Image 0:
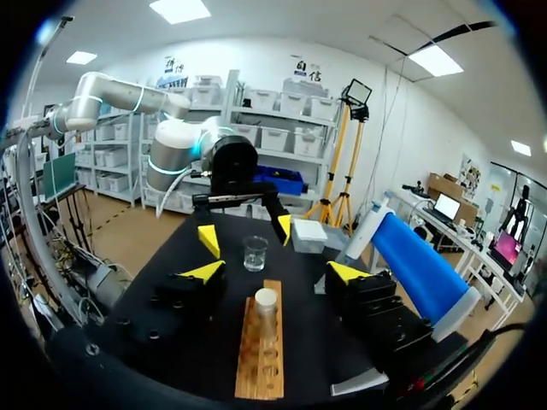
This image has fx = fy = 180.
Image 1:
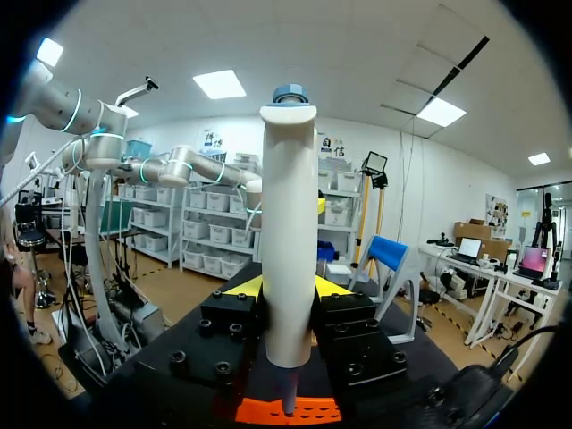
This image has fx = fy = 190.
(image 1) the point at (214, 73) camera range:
1.7 meters
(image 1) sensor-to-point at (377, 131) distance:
2.7 meters
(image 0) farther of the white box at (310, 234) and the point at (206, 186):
the point at (206, 186)
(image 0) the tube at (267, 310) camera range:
0.3 meters
